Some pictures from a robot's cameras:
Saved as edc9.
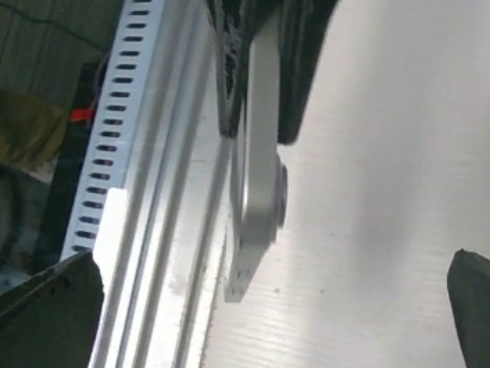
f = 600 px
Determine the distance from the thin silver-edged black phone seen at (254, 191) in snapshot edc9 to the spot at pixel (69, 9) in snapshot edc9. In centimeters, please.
About 48.9 centimetres
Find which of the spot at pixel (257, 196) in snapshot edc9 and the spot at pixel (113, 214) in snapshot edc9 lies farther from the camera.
The spot at pixel (113, 214) in snapshot edc9
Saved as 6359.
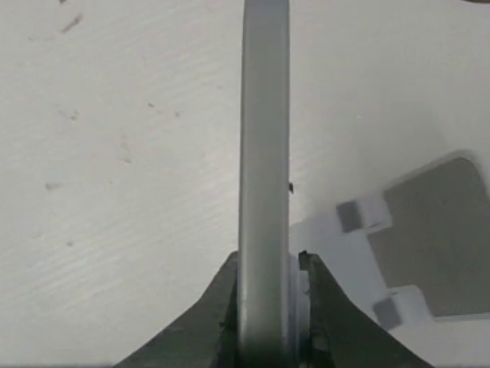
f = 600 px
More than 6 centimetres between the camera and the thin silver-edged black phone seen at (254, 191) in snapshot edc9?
Yes
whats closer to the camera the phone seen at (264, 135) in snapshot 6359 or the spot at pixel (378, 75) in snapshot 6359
The phone seen at (264, 135) in snapshot 6359
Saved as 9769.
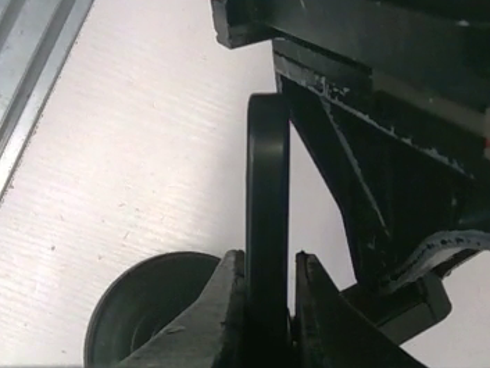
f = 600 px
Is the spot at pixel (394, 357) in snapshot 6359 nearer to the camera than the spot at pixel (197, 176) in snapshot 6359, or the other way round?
The spot at pixel (394, 357) in snapshot 6359
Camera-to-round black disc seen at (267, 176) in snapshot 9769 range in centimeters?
About 10.7 centimetres
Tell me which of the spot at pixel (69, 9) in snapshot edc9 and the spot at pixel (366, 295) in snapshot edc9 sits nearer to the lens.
The spot at pixel (366, 295) in snapshot edc9
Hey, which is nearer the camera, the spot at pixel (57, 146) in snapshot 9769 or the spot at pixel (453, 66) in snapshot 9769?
The spot at pixel (453, 66) in snapshot 9769
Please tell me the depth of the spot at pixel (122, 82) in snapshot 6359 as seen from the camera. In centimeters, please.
About 36.1 centimetres
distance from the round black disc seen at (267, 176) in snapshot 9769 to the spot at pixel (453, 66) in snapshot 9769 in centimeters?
About 4.4 centimetres
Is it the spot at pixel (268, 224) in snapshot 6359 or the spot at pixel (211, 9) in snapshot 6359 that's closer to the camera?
The spot at pixel (268, 224) in snapshot 6359
